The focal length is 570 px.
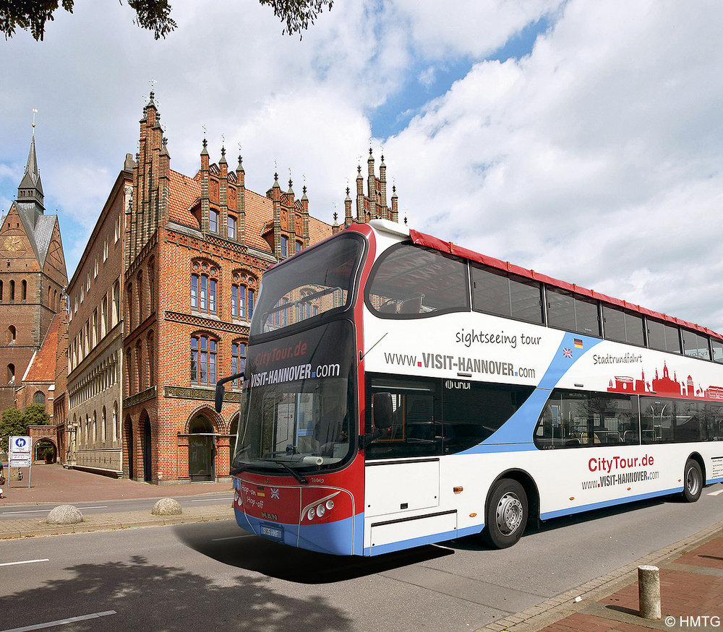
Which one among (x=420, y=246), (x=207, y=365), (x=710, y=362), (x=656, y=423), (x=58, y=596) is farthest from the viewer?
(x=207, y=365)

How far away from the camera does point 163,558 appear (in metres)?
7.73

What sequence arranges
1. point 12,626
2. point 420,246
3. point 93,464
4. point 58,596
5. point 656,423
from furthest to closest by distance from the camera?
point 93,464 > point 656,423 > point 420,246 > point 58,596 > point 12,626

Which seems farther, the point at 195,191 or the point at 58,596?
the point at 195,191

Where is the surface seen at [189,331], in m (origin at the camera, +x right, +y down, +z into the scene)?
(-8.64, 0.76, 28.64)

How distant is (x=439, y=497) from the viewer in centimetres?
690

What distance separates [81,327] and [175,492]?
126 ft

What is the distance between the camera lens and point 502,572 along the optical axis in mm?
6684

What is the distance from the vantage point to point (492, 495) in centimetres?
773

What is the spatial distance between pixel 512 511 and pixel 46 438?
8208 centimetres

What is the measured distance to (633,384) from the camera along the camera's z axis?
11.1 m

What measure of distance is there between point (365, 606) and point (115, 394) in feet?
116

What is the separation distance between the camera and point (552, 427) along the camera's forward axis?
29.2ft

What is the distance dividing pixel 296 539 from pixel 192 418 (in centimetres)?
2393

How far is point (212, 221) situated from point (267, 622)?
28297 mm

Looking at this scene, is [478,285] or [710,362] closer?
[478,285]

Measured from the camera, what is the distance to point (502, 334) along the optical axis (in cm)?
830

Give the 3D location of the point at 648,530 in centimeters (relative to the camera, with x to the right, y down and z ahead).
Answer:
(474, 354, 938)

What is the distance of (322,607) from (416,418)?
7.60 ft

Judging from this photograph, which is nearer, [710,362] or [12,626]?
[12,626]

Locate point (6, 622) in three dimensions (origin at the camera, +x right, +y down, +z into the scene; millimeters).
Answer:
(-3154, 2726, 5062)

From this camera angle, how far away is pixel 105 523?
1140 cm

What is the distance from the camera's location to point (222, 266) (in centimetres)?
3053
